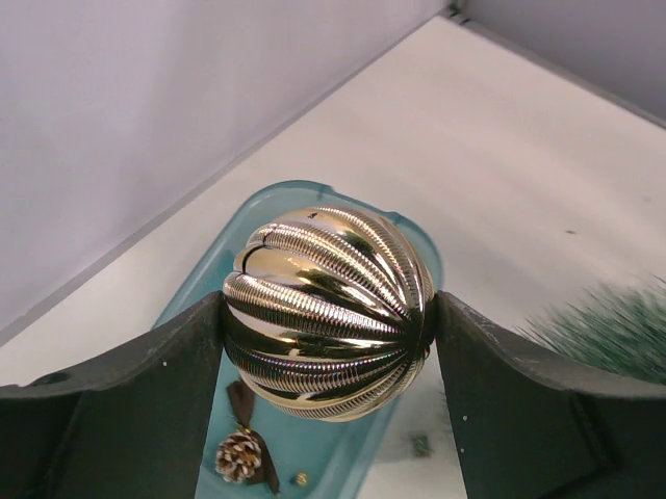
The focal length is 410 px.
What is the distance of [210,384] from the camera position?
0.406 feet

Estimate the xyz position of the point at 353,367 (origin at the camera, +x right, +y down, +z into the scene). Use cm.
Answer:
(0.5, 3.4, 11.9)

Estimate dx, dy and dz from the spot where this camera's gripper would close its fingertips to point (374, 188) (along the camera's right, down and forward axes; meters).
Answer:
(0.057, -0.111, 0.448)

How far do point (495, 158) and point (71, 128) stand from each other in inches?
21.89

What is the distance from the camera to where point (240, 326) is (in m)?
0.127

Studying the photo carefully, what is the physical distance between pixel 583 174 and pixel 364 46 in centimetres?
41.0

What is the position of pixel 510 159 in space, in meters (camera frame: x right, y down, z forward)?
(0.266, -0.142, 0.619)

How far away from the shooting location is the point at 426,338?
0.424 ft

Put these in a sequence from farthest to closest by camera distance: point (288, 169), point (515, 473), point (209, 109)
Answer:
point (288, 169)
point (209, 109)
point (515, 473)

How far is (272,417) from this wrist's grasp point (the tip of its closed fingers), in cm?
35.1

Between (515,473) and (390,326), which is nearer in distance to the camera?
(515,473)

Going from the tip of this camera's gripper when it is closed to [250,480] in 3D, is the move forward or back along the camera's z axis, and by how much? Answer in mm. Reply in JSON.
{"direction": "forward", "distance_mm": 261}

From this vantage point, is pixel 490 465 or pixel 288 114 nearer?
pixel 490 465

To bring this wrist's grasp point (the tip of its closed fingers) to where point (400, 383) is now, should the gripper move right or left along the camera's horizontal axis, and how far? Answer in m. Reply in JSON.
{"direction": "right", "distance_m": 0.022}

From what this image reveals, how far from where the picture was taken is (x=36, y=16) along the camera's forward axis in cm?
33.5

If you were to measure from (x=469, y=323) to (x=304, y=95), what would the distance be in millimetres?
621

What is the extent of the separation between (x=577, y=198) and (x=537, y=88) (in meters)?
0.226

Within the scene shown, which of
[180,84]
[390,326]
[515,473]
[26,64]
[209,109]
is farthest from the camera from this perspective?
[209,109]

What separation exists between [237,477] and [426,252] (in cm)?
30.4

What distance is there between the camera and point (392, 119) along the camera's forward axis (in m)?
0.660

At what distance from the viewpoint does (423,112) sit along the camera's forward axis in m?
0.665

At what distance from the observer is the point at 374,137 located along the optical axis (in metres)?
0.642

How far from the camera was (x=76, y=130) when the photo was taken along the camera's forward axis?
1.378 feet

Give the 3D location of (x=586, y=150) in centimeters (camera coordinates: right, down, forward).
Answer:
(38.8, -15.9, 62.5)

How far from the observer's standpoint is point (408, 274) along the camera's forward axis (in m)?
0.131

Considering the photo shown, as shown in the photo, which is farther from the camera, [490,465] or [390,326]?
[390,326]
